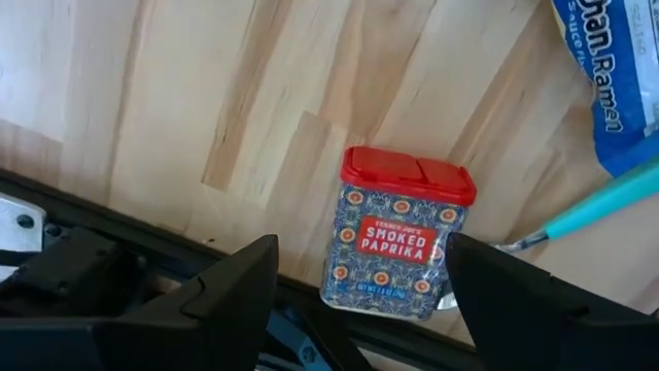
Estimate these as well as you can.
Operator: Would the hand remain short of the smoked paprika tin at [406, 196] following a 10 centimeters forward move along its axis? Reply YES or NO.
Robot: NO.
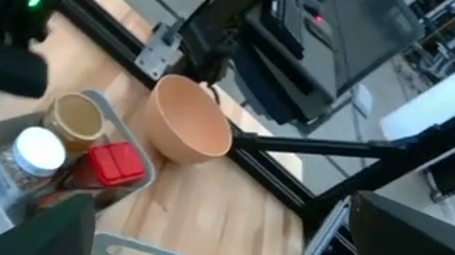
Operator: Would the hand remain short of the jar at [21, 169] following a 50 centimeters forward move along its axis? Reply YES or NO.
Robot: NO.
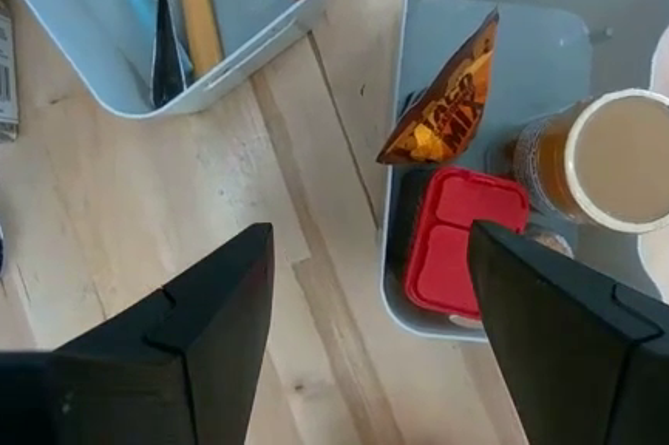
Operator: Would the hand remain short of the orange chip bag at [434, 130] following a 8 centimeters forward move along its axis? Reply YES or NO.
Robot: YES.
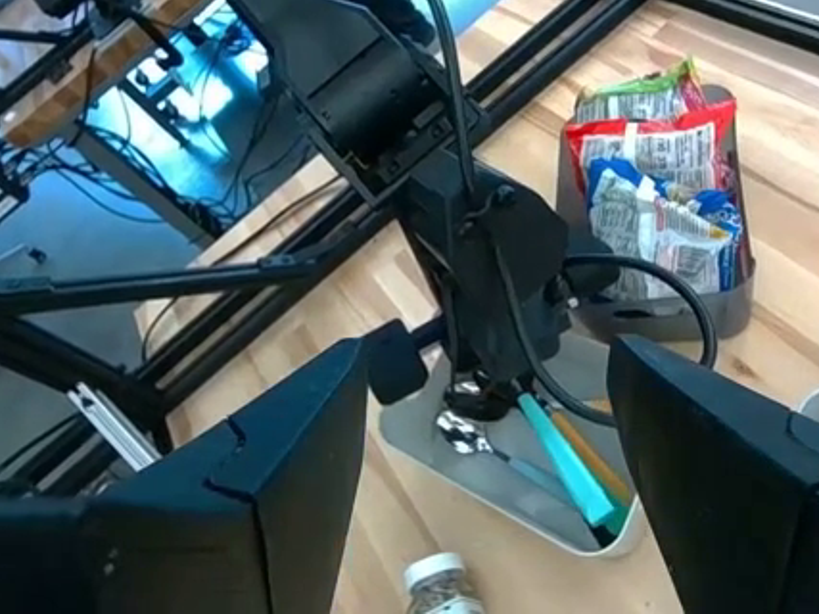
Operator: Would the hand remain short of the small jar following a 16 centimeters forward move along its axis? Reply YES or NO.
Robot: YES.
